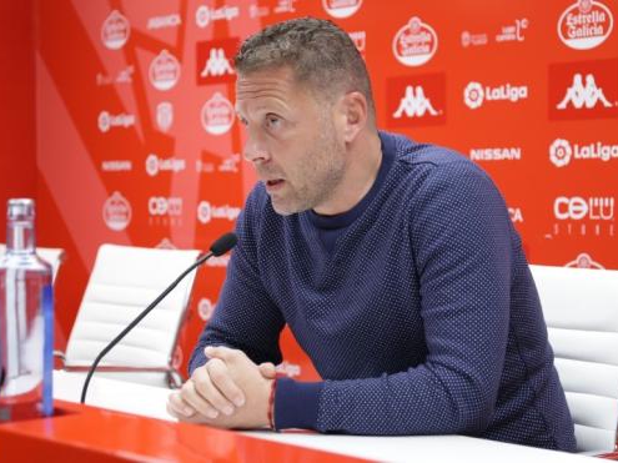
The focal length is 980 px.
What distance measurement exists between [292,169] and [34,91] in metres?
4.37

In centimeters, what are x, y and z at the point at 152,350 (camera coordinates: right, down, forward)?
(-51, 39, 321)

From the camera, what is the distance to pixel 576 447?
1939mm

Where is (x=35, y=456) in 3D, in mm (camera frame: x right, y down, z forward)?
(-340, 280, 1219)

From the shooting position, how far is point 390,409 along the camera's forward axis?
1.50 meters

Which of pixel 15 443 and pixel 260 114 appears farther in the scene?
pixel 260 114

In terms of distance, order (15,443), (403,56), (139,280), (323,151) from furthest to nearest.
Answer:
(403,56) > (139,280) > (323,151) > (15,443)

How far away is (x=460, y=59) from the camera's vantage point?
12.8 feet

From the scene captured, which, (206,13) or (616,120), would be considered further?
(206,13)

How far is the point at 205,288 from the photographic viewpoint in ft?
16.1

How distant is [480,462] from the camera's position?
1337 mm

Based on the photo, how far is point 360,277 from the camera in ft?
5.90

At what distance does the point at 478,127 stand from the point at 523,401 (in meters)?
2.21

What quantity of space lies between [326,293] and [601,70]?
6.67 ft

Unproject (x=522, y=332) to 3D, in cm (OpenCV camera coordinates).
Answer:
(39, 19, 179)

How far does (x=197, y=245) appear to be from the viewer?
495cm

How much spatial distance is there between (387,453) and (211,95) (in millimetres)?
3674

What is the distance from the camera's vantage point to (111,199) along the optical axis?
5.38 metres

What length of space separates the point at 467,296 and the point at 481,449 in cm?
28

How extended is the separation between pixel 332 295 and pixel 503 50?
7.21 ft

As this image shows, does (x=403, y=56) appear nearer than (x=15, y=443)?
No

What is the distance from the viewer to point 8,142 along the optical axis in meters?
5.64

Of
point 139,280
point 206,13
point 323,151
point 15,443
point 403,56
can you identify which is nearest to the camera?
point 15,443
